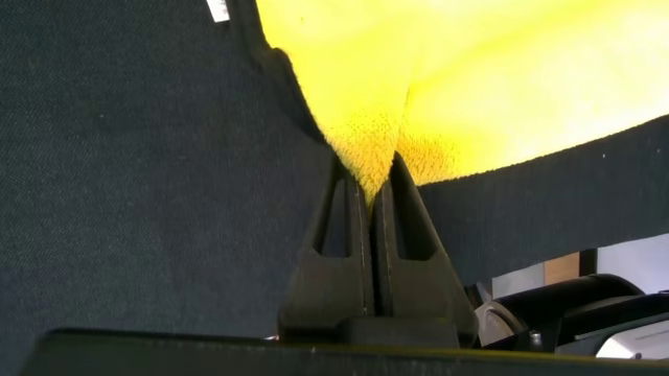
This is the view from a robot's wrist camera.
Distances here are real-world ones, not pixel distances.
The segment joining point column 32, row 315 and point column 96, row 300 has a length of 4 cm.
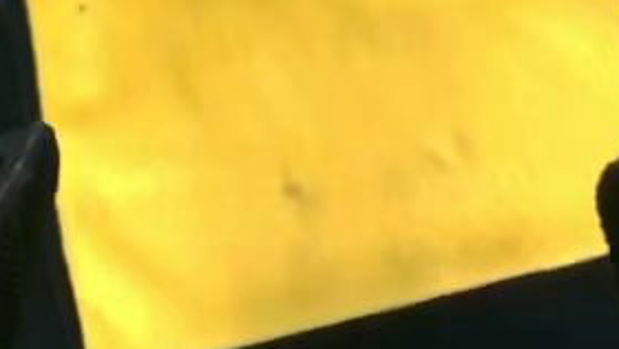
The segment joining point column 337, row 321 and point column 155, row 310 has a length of 8 cm.
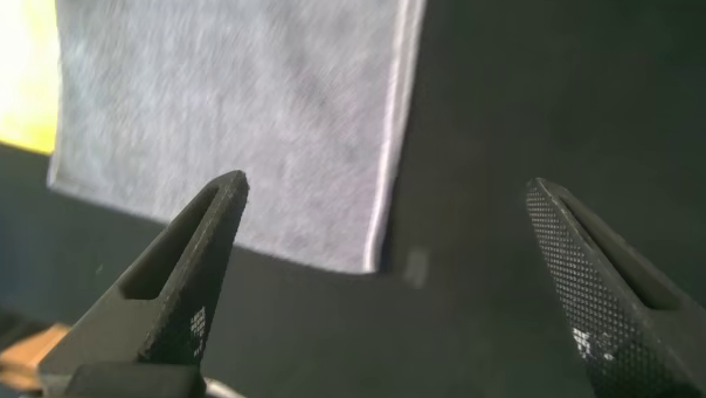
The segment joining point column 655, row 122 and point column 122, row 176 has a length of 42 cm.
